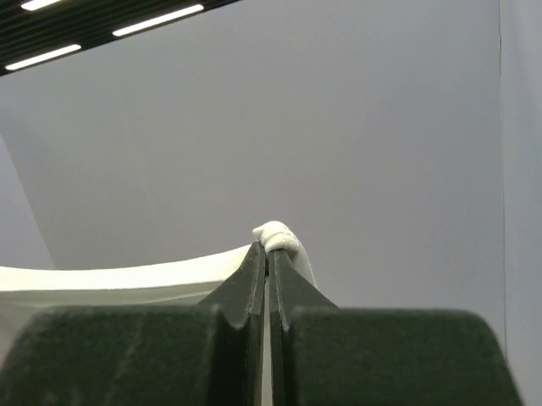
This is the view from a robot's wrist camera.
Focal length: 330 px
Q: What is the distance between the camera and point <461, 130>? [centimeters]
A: 66.0 centimeters
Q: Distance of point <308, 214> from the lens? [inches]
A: 31.0 inches
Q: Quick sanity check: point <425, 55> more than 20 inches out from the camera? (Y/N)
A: Y
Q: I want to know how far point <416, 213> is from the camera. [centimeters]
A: 73.0 centimeters
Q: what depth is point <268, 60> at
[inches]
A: 27.8 inches
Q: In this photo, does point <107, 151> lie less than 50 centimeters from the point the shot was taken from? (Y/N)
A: N
